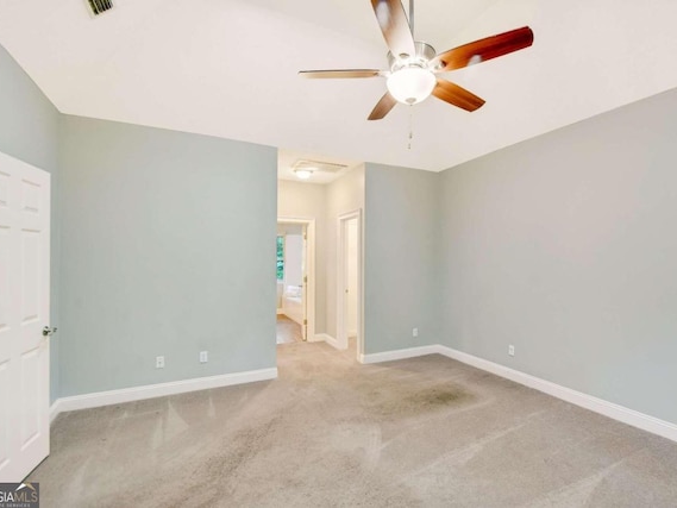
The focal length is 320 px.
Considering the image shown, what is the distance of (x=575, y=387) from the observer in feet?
10.6

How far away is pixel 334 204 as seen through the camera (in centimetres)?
541

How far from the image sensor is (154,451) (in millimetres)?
2455

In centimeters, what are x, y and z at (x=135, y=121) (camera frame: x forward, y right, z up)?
(331, -208, 135)

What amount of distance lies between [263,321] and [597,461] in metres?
3.29

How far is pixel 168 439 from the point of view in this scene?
2.62m

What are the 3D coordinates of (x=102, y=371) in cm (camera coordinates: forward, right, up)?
(322, -233, -117)

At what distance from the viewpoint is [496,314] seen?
4.08 meters

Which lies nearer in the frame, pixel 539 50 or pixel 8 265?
pixel 8 265

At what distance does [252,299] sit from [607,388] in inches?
147

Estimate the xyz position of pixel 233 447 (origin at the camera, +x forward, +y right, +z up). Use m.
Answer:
(2.50, -0.81, -1.51)

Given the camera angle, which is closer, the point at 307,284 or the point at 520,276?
the point at 520,276

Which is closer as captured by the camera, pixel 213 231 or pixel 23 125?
pixel 23 125

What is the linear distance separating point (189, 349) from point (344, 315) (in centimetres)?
241

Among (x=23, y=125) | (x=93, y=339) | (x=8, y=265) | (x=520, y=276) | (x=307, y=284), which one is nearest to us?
(x=8, y=265)

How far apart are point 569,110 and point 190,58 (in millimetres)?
3608

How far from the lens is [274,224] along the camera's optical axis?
3.95m

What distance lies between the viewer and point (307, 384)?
374cm

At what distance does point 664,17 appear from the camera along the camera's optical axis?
2.18 m

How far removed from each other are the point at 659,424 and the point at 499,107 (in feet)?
10.7

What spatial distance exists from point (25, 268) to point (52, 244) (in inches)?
36.2

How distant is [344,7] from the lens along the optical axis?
2.51m

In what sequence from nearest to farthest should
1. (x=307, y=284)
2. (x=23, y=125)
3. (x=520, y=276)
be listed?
(x=23, y=125) → (x=520, y=276) → (x=307, y=284)
